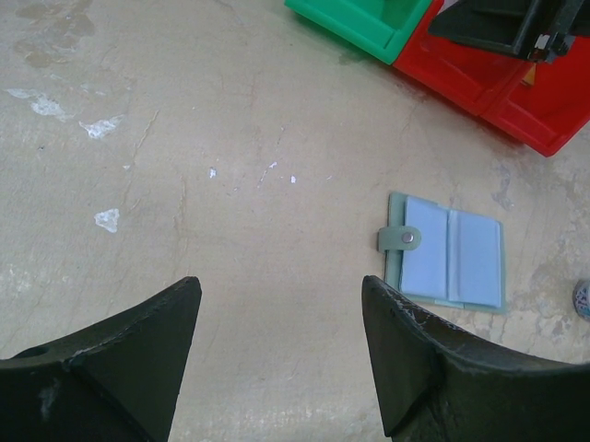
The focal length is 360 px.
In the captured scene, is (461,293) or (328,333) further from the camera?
(461,293)

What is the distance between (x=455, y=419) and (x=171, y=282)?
23.8 centimetres

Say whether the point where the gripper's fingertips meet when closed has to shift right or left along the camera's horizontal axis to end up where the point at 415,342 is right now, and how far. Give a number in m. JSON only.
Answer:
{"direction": "right", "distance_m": 0.035}

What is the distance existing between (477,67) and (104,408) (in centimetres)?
42.3

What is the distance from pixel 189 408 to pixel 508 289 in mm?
354

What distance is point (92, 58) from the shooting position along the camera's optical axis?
0.272 metres

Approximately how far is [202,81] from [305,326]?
0.740 feet

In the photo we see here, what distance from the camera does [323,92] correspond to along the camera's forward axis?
351 mm

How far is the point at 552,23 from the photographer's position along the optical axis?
25.3 centimetres

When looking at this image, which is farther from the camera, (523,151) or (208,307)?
(523,151)

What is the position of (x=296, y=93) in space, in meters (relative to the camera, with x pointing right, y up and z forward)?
(-0.003, 0.124, 0.339)

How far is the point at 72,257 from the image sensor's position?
244 millimetres

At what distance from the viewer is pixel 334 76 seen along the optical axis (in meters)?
0.360

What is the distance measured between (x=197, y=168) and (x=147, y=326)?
21.2 cm

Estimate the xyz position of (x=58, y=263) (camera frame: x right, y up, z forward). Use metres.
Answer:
(-0.163, -0.027, 0.240)

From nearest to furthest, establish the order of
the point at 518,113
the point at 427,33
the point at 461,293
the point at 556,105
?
1. the point at 427,33
2. the point at 461,293
3. the point at 518,113
4. the point at 556,105

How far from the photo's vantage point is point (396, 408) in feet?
0.321

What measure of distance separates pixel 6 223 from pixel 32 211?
16 millimetres

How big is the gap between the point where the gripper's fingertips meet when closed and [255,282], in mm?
147

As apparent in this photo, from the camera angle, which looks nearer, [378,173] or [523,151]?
[378,173]

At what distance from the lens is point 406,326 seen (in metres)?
0.091

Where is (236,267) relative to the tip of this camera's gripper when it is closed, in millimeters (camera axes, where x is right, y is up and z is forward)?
(-42, -10, 139)

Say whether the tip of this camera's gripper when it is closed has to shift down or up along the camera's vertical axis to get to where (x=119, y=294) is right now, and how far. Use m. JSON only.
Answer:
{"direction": "down", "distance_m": 0.025}

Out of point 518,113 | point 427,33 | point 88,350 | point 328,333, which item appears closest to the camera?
point 88,350

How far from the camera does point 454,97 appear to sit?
38.1 cm

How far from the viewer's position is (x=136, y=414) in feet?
0.287

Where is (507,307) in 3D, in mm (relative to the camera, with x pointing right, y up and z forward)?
(233, -93, 399)
